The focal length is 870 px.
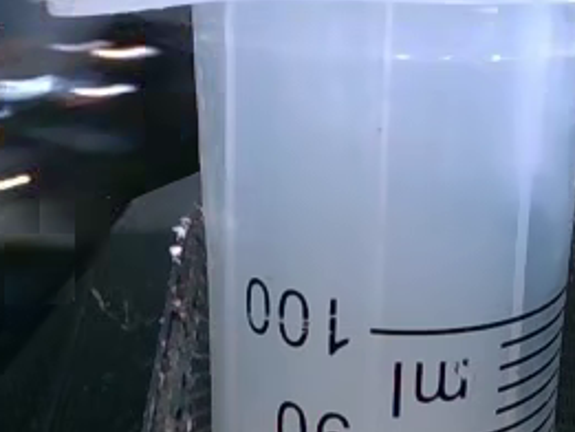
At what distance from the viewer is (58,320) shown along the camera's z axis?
0.07 metres

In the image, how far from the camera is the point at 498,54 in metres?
0.07

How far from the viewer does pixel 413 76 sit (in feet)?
0.22

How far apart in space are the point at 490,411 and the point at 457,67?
3.0cm

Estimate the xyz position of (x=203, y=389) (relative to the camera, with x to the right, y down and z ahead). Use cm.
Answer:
(-0.8, 1.7, 8.5)

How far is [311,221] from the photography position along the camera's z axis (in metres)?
0.07

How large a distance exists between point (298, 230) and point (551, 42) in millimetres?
26

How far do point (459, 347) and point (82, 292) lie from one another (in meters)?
0.03

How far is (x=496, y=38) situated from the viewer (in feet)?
0.22

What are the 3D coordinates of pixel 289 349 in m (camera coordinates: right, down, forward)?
(0.000, 0.011, 0.076)

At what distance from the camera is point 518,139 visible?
7.1 centimetres

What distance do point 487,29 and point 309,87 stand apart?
1.5 centimetres

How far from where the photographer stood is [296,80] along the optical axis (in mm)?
71

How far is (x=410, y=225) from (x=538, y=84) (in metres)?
0.02

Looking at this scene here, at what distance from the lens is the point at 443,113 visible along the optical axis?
69 mm

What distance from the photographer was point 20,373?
0.222 ft

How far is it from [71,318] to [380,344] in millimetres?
26

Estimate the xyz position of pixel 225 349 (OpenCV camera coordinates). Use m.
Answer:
(-0.006, 0.012, 0.082)
